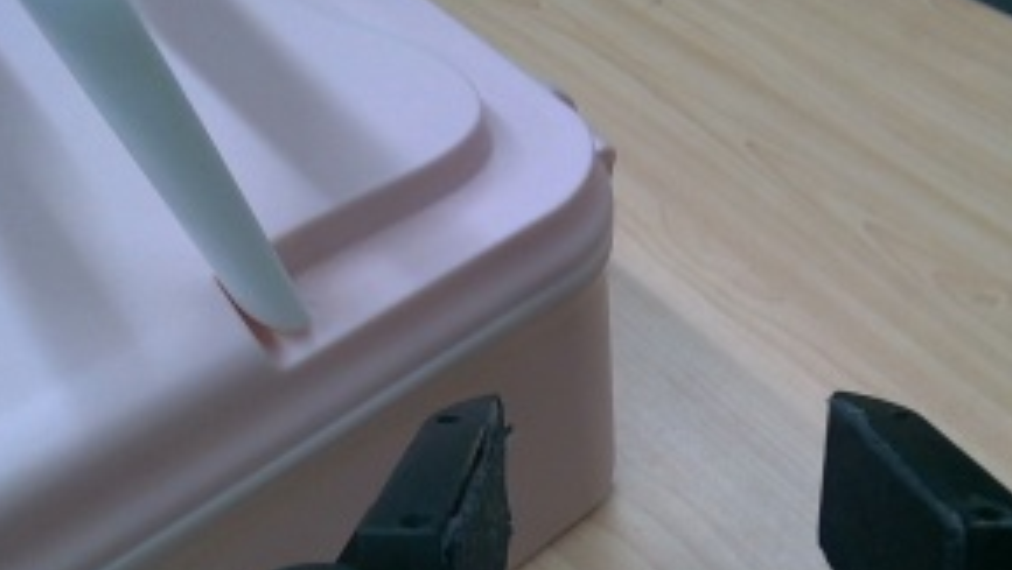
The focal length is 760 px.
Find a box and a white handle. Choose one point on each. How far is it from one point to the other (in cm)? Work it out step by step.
Box: at (134, 449), depth ≈ 12.5 cm
White handle: at (253, 271), depth ≈ 12.3 cm
Difference in the image plane ≈ 3.6 cm
Depth difference = 12.5 - 12.3 = 0.2 cm
Distance = √(difference in the image plane² + depth difference²) = √(3.6² + 0.2²) = 3.6 cm
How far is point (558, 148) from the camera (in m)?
0.162
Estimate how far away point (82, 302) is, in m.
0.131
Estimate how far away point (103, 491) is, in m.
0.125
